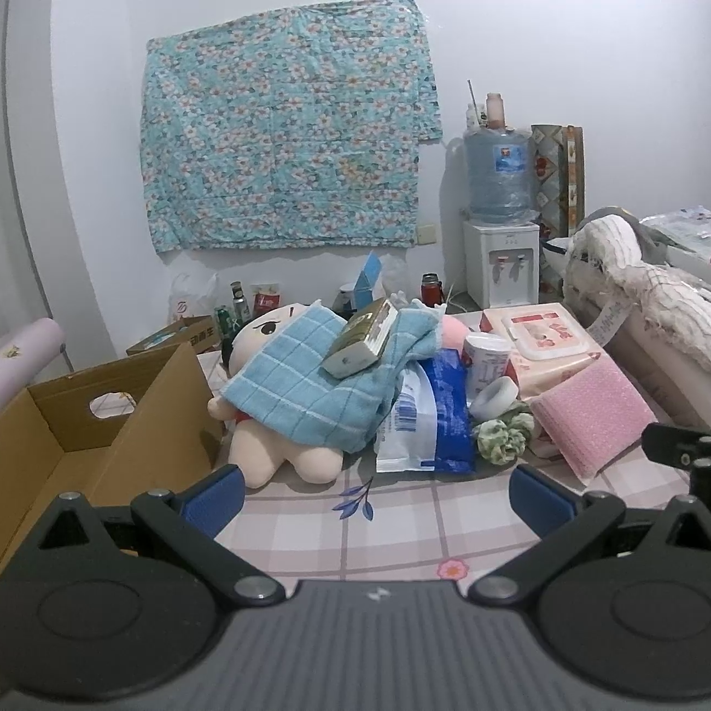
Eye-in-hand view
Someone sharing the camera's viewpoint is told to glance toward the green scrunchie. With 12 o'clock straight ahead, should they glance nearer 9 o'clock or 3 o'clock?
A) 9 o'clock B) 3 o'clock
B
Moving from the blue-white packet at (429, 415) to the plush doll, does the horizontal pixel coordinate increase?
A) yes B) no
B
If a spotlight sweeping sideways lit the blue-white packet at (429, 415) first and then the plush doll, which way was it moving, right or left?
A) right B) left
B
